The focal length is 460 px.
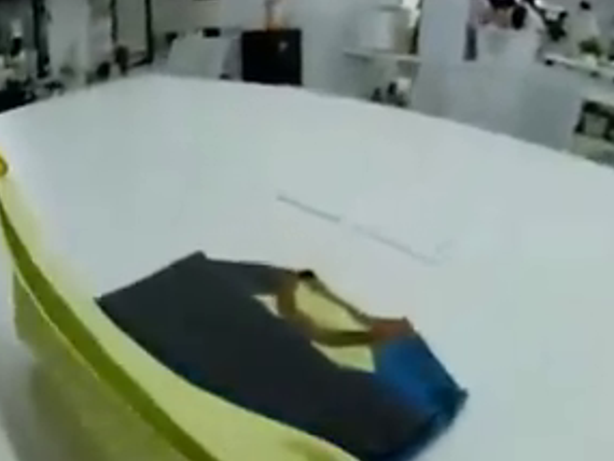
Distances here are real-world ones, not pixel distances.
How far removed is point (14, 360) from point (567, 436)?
0.466 metres

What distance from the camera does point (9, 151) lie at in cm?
98.0

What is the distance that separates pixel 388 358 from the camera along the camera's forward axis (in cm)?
34.8

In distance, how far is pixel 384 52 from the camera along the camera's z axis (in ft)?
8.537

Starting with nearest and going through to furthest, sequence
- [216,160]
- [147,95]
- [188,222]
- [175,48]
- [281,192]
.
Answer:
[188,222], [281,192], [216,160], [147,95], [175,48]

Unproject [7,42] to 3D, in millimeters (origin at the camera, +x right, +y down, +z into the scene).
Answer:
(-3623, -2335, 4317)

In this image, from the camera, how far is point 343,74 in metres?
3.027

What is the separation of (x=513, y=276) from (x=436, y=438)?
0.800ft

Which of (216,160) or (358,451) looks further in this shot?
(216,160)

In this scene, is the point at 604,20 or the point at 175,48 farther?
the point at 604,20

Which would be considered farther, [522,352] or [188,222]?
[188,222]

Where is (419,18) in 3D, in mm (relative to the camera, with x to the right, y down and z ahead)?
(629, -1238, 2385)

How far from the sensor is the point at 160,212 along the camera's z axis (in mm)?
612

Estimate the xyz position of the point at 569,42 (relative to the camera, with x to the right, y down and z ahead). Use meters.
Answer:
(3.074, -2.313, 4.460)

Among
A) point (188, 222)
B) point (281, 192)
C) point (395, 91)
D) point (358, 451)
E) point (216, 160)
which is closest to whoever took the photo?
point (358, 451)

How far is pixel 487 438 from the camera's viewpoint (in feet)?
0.910

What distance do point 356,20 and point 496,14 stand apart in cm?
209.5

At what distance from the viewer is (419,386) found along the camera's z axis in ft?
1.048

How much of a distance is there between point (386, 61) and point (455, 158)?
220.7cm

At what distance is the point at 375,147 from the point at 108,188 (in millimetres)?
489

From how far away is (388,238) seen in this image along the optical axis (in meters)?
0.536

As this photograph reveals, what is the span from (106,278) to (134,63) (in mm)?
5599

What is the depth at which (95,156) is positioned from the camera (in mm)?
865
